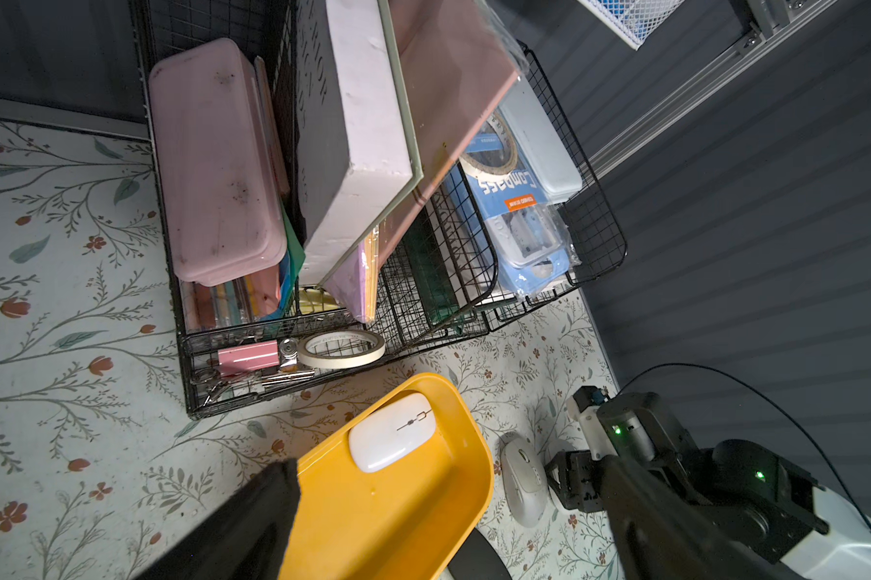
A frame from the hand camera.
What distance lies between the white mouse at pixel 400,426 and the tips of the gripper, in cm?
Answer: 30.5 cm
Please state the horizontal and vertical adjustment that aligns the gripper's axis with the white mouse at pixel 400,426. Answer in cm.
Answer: left: 5.2 cm, then down: 21.5 cm
